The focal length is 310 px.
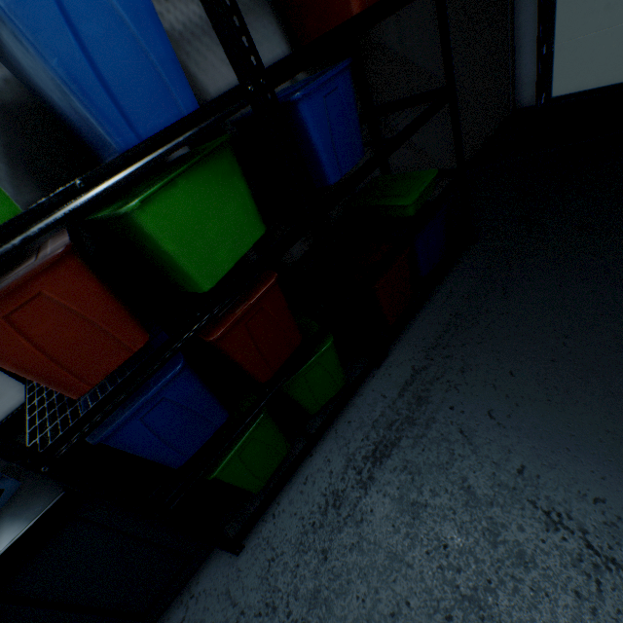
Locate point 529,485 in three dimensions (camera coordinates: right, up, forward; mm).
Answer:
(829, -662, 1187)

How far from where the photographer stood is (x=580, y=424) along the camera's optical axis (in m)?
1.25

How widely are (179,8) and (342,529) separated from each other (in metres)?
2.31

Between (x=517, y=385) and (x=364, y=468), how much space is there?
815 mm

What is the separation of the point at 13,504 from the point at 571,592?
175cm

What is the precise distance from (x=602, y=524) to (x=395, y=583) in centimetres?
73

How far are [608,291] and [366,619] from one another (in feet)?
6.08

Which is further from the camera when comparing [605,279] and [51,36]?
[605,279]

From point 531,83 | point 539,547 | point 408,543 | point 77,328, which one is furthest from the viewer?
point 531,83

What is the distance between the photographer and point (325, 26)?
4.59 feet

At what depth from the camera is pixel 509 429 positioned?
1.34m

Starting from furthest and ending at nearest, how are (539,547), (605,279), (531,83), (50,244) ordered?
(531,83)
(605,279)
(539,547)
(50,244)

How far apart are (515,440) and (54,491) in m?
1.67

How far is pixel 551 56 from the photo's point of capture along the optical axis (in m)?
3.11

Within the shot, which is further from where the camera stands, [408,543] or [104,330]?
[408,543]

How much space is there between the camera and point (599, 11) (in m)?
2.72

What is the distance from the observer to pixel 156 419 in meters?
1.08

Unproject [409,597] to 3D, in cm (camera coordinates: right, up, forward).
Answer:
(35, -101, 111)

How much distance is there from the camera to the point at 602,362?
1378 millimetres

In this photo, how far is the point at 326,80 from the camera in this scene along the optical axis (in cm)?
118

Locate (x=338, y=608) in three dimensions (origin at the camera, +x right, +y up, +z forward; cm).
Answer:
(10, -111, 116)

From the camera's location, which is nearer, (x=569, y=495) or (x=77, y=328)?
(x=77, y=328)

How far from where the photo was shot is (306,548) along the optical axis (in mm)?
1346
